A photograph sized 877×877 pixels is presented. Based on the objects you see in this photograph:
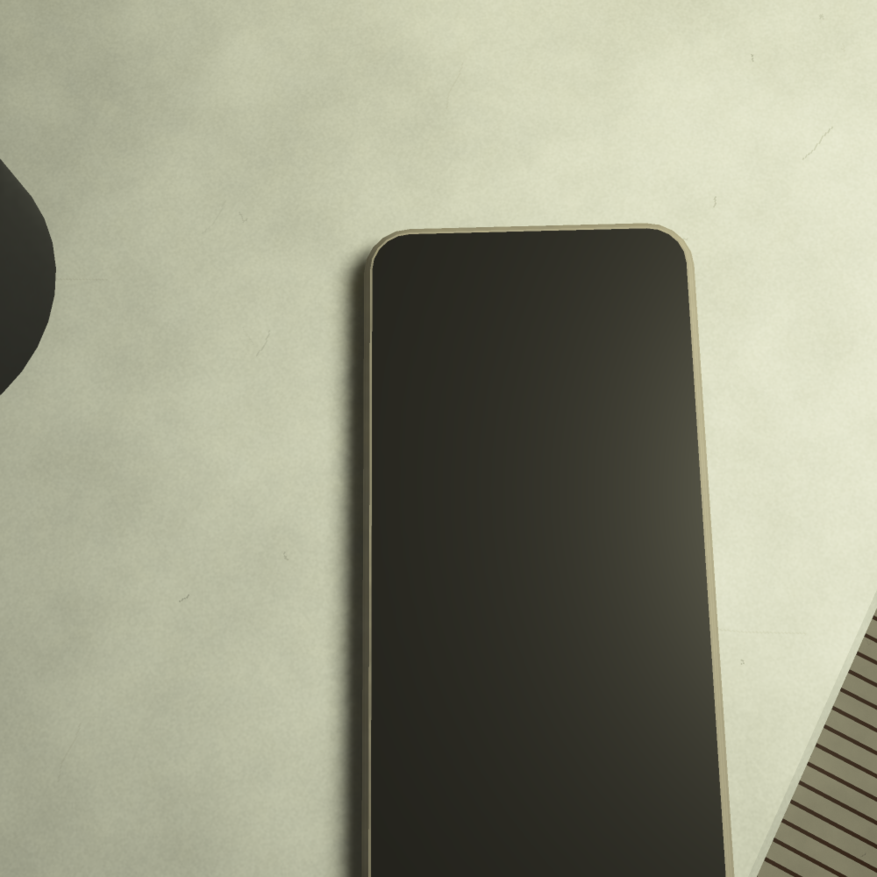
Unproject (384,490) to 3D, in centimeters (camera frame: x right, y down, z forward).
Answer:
(-1.2, 1.1, 26.4)

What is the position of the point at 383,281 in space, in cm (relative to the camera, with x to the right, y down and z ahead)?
(-1.2, -3.5, 27.6)

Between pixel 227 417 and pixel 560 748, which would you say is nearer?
pixel 560 748

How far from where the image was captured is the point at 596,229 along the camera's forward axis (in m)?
0.277

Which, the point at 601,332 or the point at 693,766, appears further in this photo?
the point at 601,332

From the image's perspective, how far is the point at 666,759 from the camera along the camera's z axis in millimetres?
248

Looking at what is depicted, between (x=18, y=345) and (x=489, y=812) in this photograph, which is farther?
(x=18, y=345)

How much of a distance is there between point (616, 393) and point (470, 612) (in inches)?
2.25

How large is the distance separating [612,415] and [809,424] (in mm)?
45

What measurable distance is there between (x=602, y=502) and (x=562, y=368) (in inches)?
1.22

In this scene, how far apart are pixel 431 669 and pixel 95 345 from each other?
10.8cm

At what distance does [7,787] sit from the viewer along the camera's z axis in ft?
0.853

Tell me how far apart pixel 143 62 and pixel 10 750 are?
16.4 centimetres

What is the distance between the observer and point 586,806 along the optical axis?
0.247 metres

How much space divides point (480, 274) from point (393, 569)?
69mm

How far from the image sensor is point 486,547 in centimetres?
26.0

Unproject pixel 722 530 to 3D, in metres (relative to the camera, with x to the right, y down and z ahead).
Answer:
(0.062, 0.020, 0.268)

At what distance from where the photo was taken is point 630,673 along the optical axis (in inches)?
9.95

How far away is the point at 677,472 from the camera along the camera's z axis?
0.862 ft

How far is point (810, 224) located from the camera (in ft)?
0.932

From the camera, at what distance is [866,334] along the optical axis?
10.91 inches
